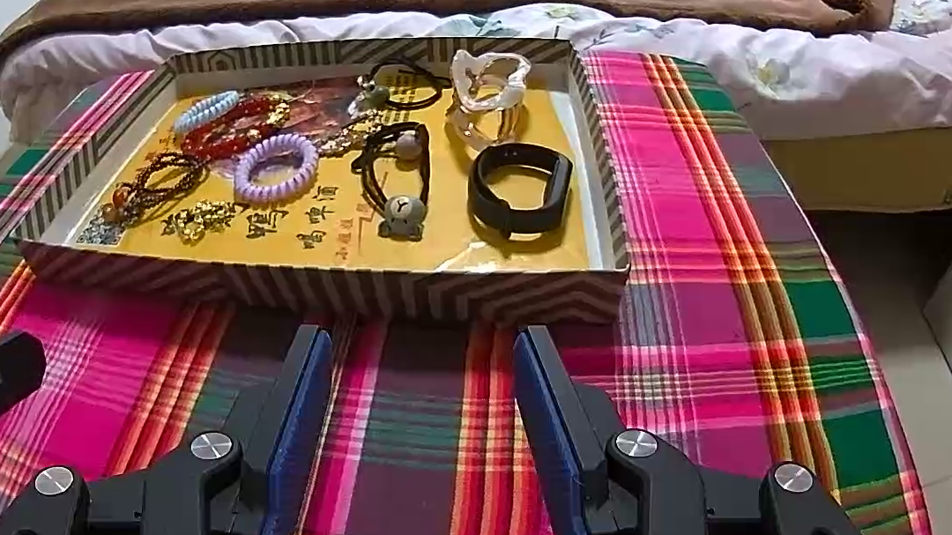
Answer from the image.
### Not the length, the width: how wide is the black wristband near 488,208? Measure in centimetres.
5.0 cm

### For the log: distance between the box near 586,292 and the black wristband near 488,208? Measure in centimetres.
7.3 cm

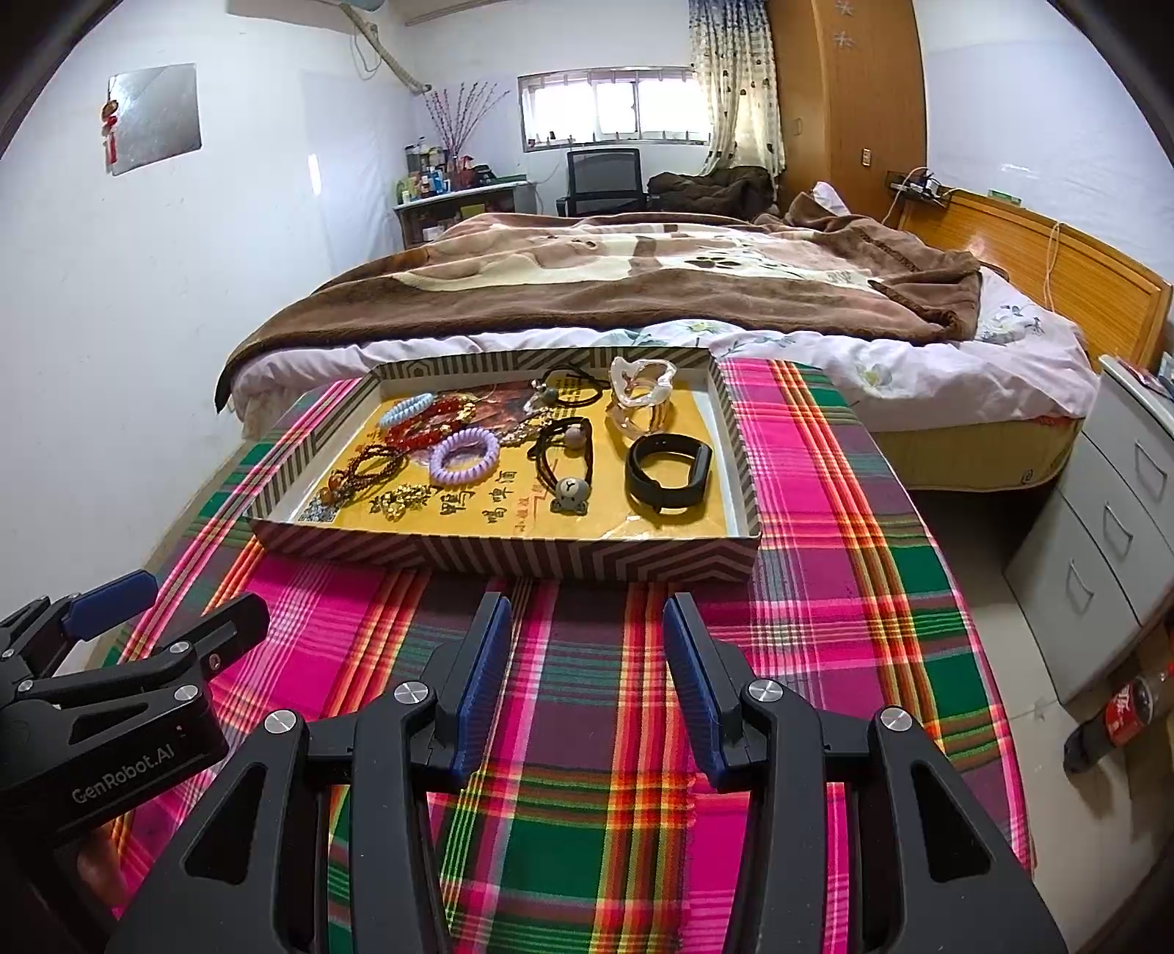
### For the log: distance between the black wristband near 642,485 and the box near 556,558? Measure in centimetres.
7.3 cm

